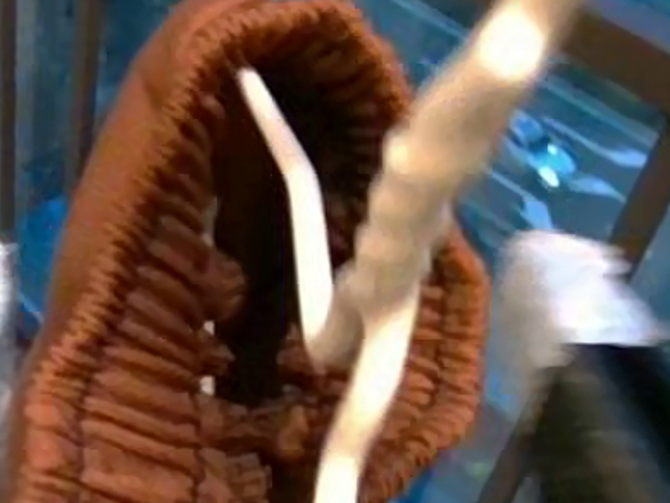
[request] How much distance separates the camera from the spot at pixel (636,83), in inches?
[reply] roughly 24.6 inches
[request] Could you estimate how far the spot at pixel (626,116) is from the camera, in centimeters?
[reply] roughly 68.3 centimeters
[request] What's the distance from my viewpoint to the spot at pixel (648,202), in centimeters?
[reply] roughly 69.0 centimeters
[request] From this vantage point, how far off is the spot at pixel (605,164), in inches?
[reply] roughly 28.0 inches
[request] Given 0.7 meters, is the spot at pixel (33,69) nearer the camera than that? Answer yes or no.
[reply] no
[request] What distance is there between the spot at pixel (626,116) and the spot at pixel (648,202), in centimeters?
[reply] roughly 5.3 centimeters
